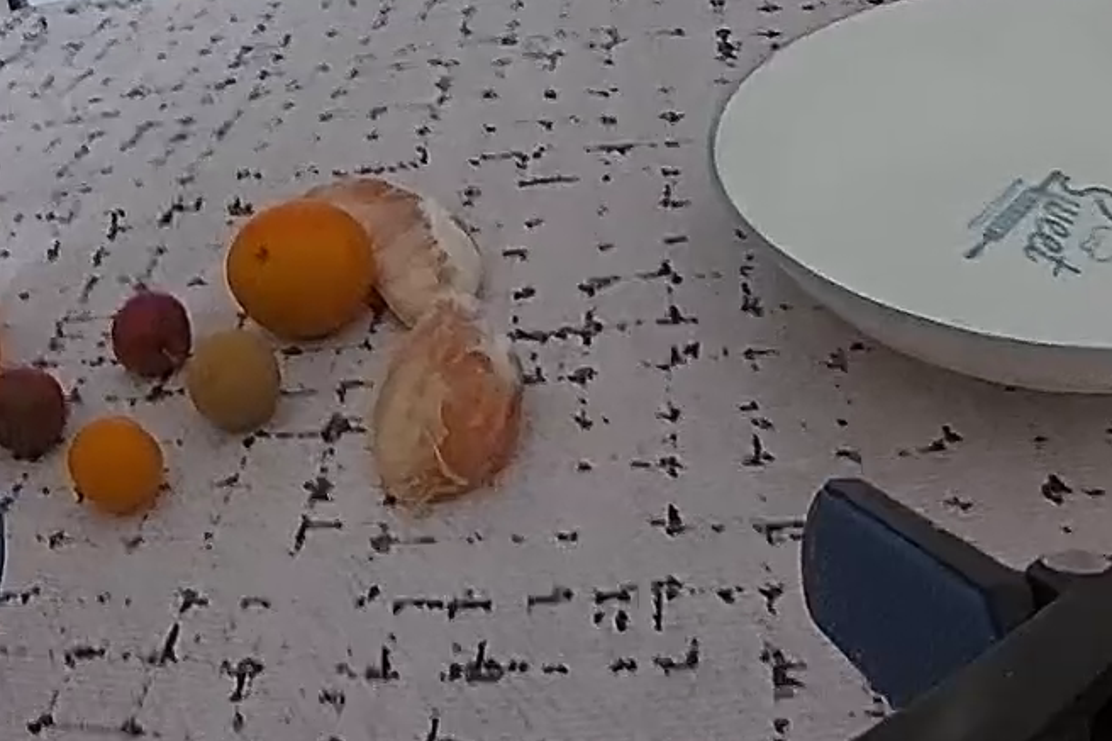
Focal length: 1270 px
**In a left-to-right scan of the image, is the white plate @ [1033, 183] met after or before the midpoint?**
After

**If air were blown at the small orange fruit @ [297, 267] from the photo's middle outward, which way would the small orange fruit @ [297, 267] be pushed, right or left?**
Left

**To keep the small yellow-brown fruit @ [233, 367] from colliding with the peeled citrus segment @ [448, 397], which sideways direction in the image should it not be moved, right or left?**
Right

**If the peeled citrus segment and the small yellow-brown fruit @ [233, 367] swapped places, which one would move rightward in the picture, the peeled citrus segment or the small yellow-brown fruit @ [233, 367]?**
The small yellow-brown fruit

